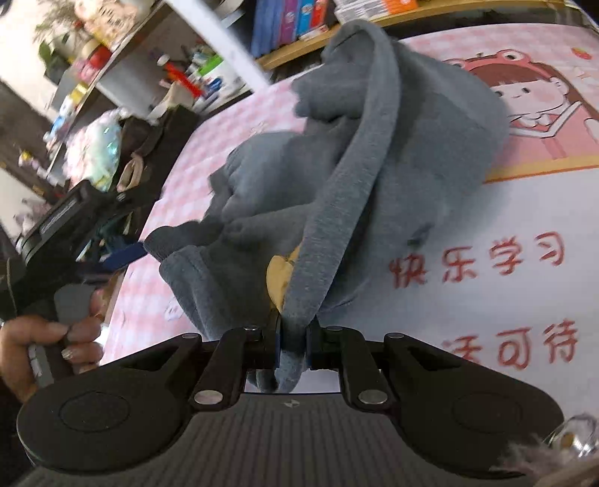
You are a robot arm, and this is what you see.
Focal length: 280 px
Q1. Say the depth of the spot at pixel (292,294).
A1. 11.3cm

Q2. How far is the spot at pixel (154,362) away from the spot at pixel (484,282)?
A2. 17.4cm

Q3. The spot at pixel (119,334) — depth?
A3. 36.6cm

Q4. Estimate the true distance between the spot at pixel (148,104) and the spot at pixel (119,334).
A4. 66.6cm

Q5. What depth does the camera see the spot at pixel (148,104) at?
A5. 67.8cm

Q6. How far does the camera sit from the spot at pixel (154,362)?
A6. 7.2cm

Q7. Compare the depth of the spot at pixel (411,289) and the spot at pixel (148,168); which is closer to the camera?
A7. The spot at pixel (411,289)

